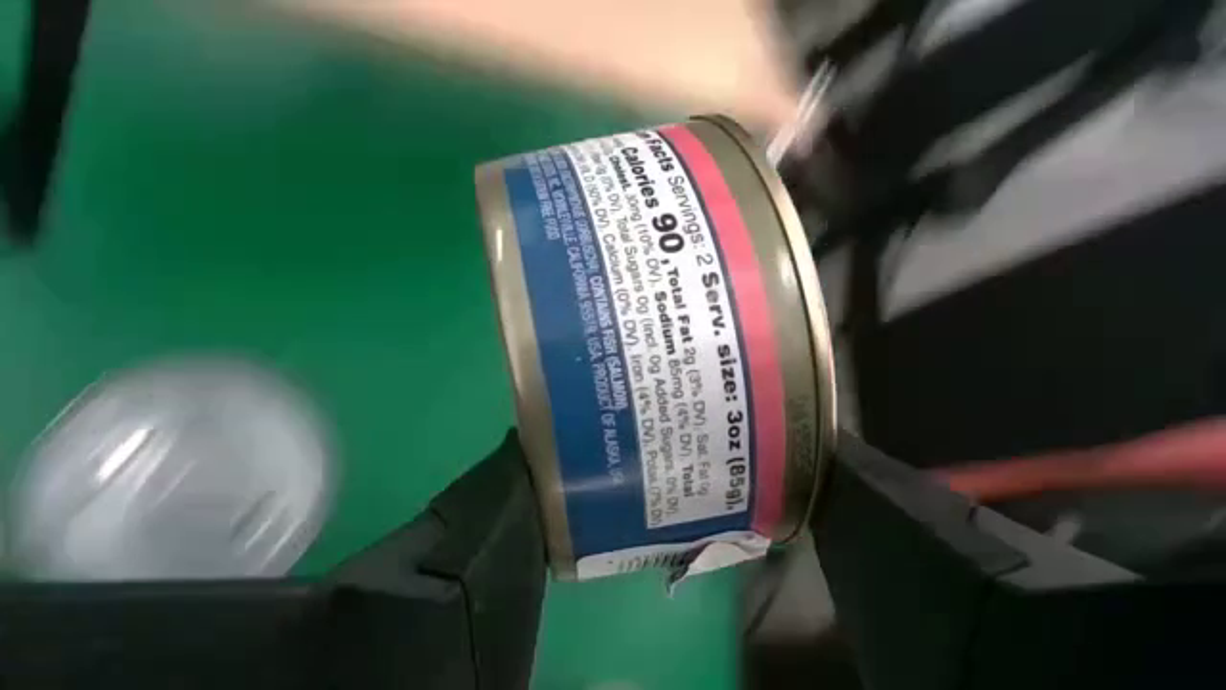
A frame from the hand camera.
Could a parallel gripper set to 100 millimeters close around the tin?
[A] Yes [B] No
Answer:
[A]
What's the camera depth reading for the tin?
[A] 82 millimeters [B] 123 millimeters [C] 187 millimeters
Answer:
[A]
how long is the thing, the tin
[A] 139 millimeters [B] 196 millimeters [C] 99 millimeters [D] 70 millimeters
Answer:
[D]
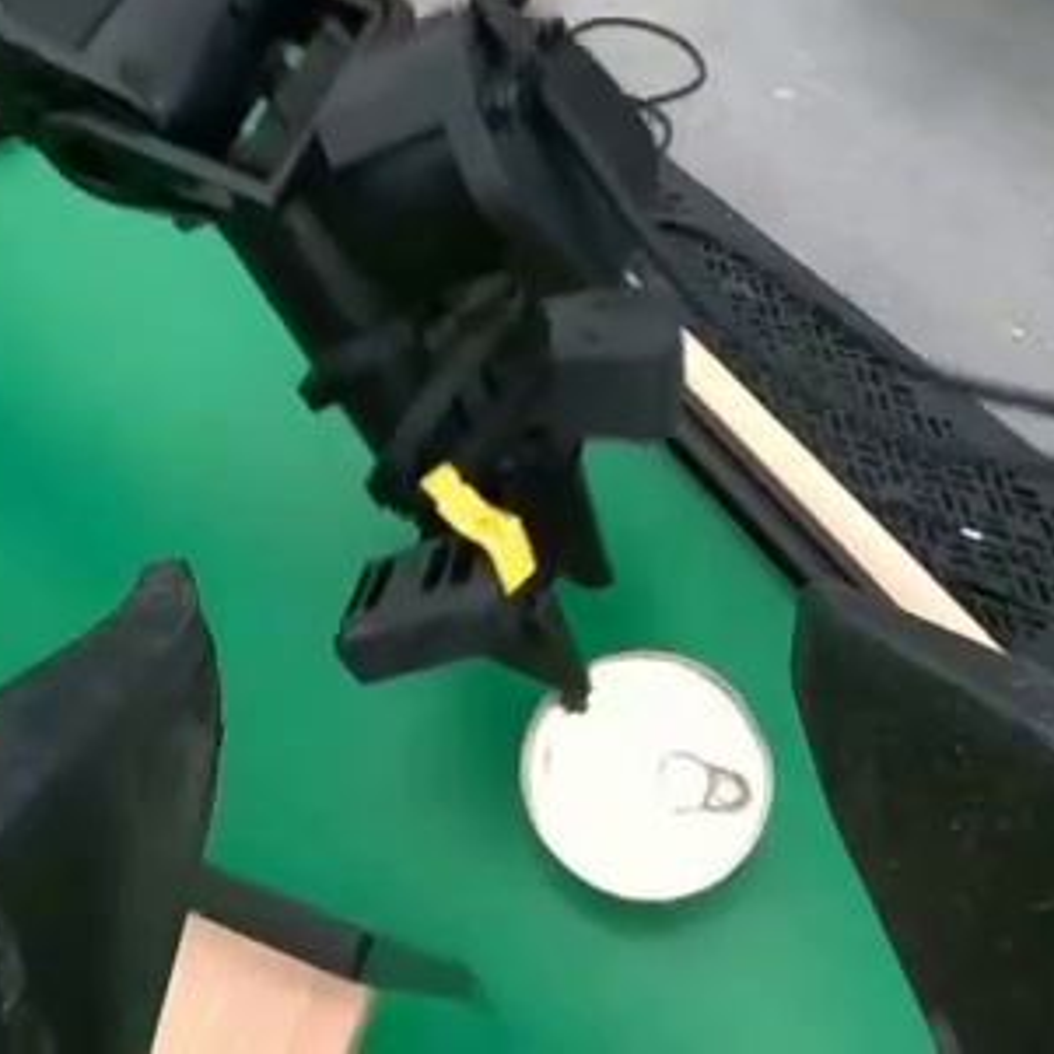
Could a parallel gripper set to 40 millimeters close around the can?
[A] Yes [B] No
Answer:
[B]
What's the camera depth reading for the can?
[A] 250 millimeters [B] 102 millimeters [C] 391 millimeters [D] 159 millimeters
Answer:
[C]
